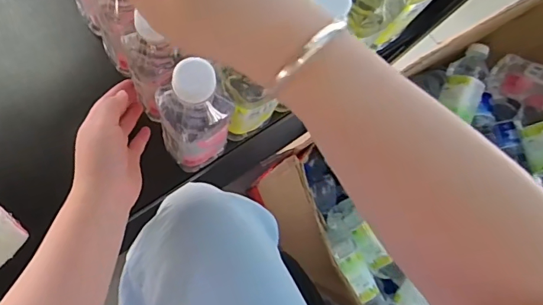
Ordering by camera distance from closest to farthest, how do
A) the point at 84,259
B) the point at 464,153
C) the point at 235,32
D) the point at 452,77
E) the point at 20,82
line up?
the point at 235,32 < the point at 464,153 < the point at 84,259 < the point at 20,82 < the point at 452,77

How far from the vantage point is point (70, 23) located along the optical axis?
0.476 m

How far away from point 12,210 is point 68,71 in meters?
0.164

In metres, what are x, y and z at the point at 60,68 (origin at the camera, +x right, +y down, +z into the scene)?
(-0.234, -0.094, 0.470)

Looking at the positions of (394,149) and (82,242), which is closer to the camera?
(394,149)

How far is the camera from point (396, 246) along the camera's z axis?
0.280 metres

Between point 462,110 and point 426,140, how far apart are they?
0.625m

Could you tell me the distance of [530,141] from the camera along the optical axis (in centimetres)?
86.4

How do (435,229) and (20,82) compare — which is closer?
(435,229)

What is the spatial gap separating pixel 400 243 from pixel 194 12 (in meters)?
0.172

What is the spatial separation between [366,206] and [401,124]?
2.07 inches

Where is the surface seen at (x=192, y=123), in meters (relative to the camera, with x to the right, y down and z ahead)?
(-0.065, -0.023, 0.359)

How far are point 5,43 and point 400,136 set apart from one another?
430 millimetres

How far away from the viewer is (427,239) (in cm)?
26.9

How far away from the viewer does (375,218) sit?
0.280 m

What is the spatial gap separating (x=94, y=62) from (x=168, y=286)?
260 mm

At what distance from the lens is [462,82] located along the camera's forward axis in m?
0.848

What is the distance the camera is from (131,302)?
1.751 ft

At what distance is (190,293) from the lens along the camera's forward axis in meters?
0.466

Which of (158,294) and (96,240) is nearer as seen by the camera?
(96,240)

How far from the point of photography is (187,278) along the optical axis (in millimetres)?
472

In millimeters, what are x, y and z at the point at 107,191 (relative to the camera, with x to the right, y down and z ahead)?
(-134, 32, 351)

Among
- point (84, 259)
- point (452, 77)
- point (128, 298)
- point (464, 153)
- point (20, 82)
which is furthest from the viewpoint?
point (452, 77)
